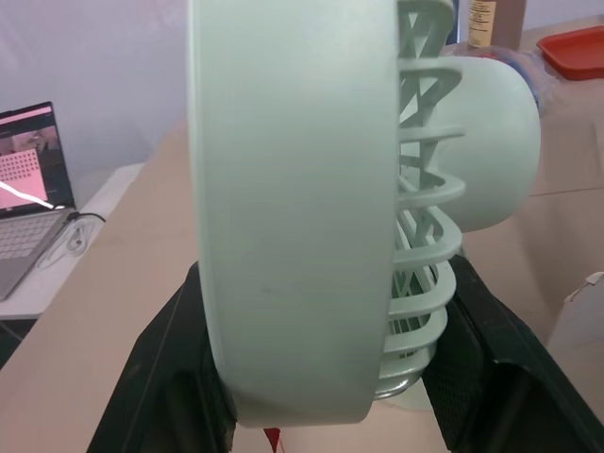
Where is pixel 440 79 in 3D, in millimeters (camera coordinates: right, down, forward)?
(24, -26, 64)

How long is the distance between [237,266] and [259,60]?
3.0 centimetres

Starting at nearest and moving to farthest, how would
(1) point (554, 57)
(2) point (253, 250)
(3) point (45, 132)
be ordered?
(2) point (253, 250)
(1) point (554, 57)
(3) point (45, 132)

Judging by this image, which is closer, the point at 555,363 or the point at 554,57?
the point at 555,363

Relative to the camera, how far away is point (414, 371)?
66mm

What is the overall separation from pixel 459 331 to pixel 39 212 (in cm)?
84.8

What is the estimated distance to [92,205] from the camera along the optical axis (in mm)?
722

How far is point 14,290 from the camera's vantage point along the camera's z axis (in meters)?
0.57

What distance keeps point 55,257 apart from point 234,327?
0.68m

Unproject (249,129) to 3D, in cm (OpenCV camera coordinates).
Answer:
(-0.8, -1.4, 5.4)

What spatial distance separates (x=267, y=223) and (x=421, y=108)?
1.43 inches

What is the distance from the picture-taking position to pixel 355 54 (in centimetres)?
5.4

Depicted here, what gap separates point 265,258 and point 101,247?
0.47 m

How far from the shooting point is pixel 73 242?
0.62m

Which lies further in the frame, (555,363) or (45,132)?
(45,132)

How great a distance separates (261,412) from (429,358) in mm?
32

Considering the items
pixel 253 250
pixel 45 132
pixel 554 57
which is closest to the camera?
pixel 253 250

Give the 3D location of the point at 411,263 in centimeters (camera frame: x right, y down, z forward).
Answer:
(1.8, 0.6, 6.2)

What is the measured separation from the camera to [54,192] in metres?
0.70

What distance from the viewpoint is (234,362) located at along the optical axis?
58 mm

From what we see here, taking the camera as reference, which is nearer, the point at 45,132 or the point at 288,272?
the point at 288,272

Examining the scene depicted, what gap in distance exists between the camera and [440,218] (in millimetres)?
68

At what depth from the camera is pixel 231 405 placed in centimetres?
6.4
